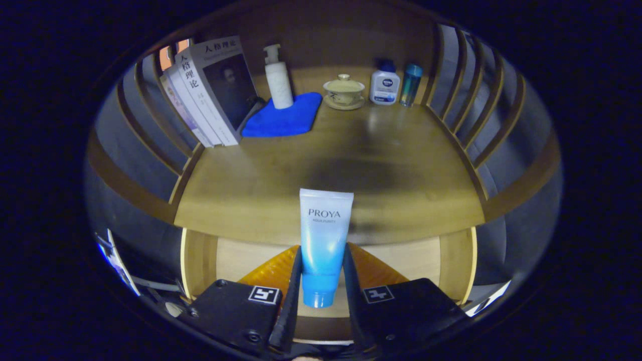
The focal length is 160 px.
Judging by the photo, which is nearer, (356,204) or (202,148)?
(356,204)

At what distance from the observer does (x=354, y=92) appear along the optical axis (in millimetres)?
249

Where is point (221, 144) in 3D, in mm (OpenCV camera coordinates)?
(-211, -89, 270)

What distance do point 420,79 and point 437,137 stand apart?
162 millimetres

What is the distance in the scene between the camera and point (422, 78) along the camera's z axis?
0.793 feet

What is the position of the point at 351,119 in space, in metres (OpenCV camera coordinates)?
(0.050, -0.138, 0.284)

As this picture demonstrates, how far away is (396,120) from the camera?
0.28 metres

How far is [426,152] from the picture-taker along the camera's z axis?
0.752ft

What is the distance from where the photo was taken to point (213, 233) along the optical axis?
0.561 ft

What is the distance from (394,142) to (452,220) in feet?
0.55

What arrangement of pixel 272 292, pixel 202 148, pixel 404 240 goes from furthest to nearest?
pixel 202 148, pixel 404 240, pixel 272 292

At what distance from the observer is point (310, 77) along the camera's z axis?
0.27 m

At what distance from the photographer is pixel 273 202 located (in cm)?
19.5

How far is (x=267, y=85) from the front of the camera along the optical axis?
10.86 inches

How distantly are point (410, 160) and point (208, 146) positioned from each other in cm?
38.6

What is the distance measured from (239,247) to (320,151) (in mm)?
248

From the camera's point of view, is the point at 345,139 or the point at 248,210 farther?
the point at 345,139

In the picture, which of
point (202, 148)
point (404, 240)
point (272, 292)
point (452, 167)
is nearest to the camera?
point (272, 292)

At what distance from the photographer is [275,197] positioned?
7.84 inches

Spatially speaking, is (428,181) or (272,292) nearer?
(272,292)

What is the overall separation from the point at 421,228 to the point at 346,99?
0.28 metres

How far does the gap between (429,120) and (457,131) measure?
77 millimetres

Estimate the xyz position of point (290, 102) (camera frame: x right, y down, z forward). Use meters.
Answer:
(-0.074, -0.196, 0.297)
